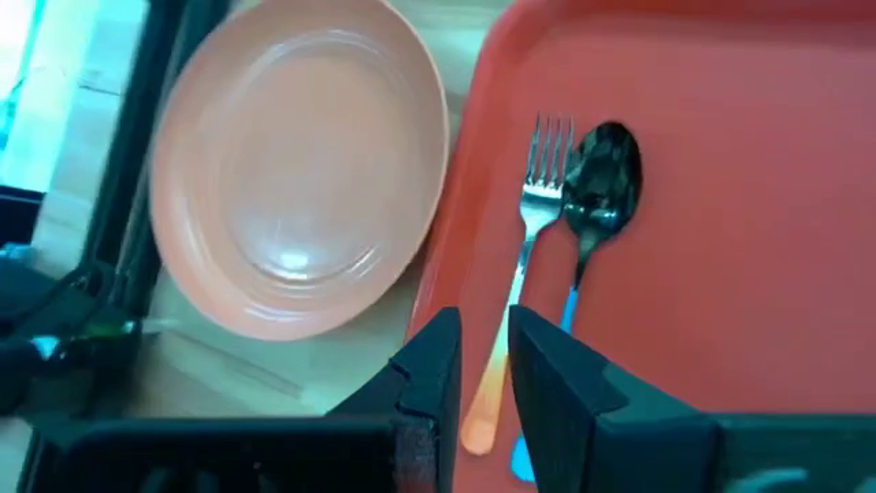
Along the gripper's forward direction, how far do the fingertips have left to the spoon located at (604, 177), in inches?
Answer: About 5.5 inches, forward only.
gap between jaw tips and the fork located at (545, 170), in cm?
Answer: About 17.8 centimetres from the fork located at (545, 170).
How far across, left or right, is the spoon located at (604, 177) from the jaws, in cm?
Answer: It's 7.4 centimetres to the right.
